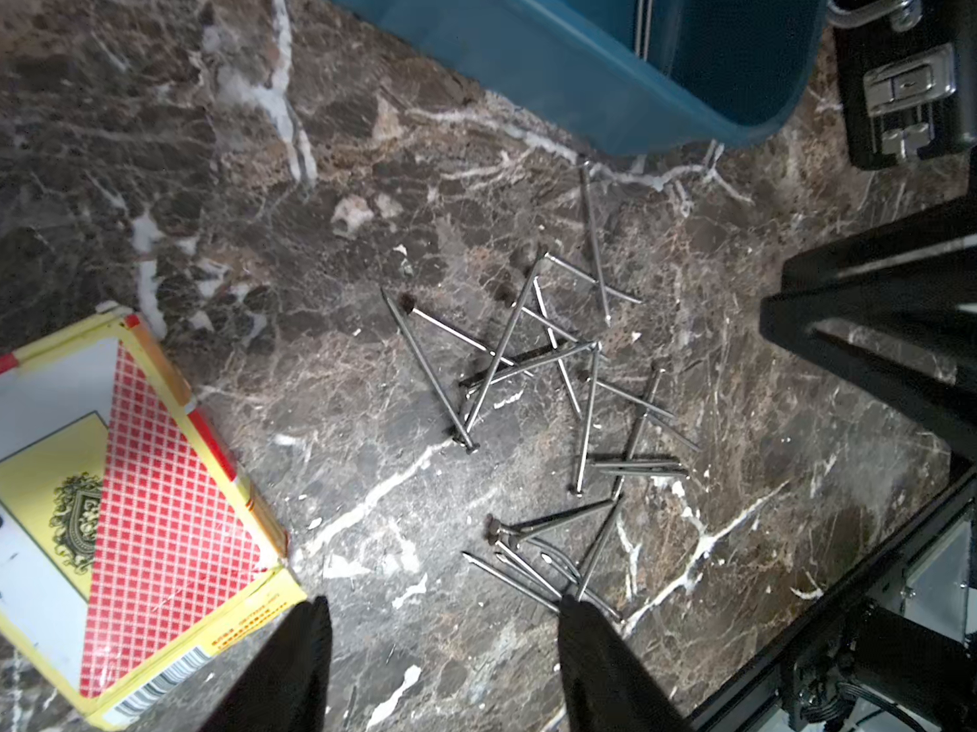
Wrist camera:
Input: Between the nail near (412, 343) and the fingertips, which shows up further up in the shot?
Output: the nail near (412, 343)
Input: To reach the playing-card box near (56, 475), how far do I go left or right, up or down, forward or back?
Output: 10.6 cm left; 1.0 cm up; 3.3 cm forward
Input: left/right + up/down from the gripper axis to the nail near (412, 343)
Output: 1.4 cm left; 1.5 cm up
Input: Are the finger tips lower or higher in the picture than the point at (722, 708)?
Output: higher
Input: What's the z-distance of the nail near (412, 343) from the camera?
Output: roughly 18.2 cm
